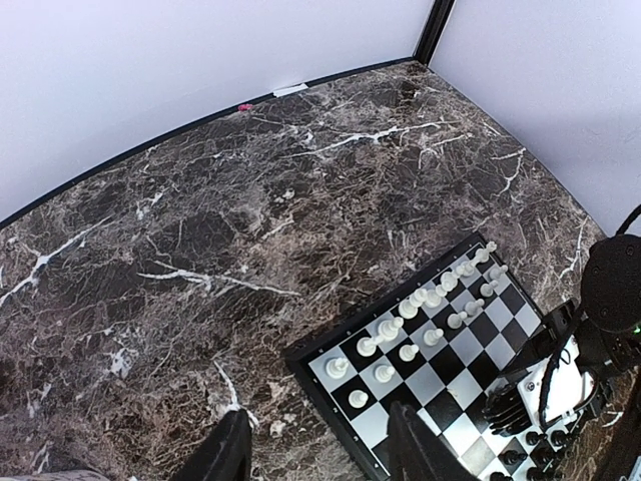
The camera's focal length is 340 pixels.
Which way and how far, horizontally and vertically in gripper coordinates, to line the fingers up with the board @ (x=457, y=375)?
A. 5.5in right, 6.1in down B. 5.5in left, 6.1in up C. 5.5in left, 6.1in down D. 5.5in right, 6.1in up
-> A.
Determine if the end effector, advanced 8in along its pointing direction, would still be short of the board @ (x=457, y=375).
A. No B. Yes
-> A.
